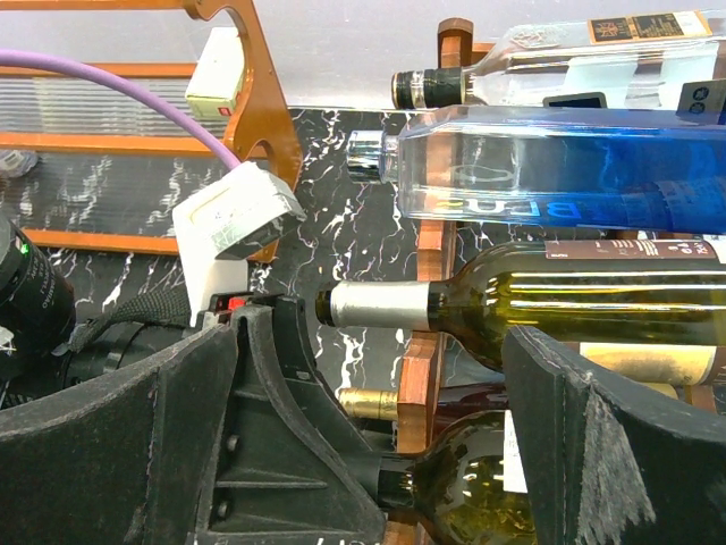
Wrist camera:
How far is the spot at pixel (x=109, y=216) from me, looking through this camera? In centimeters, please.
Close to 71.2 cm.

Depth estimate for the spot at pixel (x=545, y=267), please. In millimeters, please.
Estimated at 245 mm.

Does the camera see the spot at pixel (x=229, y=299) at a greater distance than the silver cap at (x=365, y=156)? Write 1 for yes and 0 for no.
0

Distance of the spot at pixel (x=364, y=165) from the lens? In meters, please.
Roughly 0.306 m.

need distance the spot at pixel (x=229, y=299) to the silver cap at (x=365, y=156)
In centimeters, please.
That's roughly 12.7 cm.

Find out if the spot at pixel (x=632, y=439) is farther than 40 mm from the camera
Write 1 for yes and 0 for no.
1

